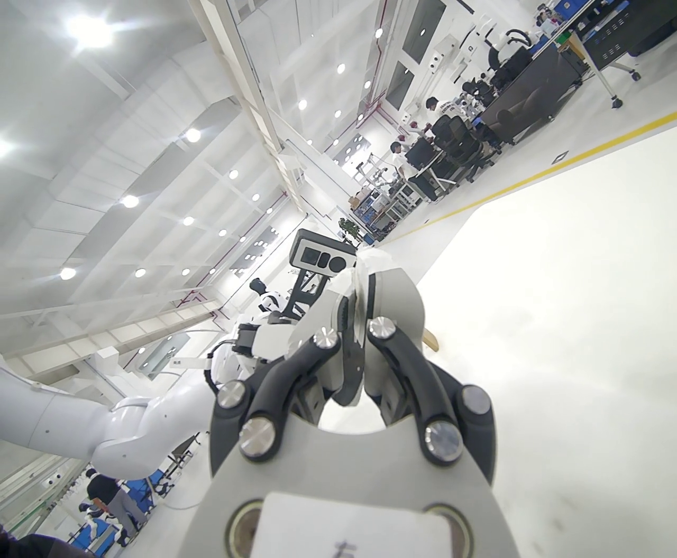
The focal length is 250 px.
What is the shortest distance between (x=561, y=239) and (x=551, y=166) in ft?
8.140

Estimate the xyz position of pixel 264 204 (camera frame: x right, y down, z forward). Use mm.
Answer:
(-1948, -1477, 6385)

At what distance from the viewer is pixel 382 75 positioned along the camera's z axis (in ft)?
19.110

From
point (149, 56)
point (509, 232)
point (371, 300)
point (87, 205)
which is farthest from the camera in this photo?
point (87, 205)

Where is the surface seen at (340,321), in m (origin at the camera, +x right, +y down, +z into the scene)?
(0.000, 0.023, 0.103)

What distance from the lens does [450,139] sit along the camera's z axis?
3.585 metres

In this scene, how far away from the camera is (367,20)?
454.7 centimetres

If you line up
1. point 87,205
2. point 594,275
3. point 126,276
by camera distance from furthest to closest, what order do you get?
point 126,276
point 87,205
point 594,275

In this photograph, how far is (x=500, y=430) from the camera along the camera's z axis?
0.191 meters

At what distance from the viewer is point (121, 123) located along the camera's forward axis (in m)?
2.666

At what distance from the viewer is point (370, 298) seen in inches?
4.04

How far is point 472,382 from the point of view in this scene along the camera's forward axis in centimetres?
24.9

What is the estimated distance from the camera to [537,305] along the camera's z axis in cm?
25.3

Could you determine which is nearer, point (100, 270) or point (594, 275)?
point (594, 275)

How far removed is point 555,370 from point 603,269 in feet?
0.350

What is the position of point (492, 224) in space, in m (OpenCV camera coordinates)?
(0.287, -0.074, 0.481)

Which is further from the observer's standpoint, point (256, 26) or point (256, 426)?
point (256, 26)

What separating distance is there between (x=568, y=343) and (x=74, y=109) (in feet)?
12.496

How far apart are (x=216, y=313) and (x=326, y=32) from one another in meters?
6.299

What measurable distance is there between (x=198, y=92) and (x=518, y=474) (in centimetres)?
424.1

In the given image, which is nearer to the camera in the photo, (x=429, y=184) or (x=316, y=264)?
(x=316, y=264)

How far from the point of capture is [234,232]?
6.258m

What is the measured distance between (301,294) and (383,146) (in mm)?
6588
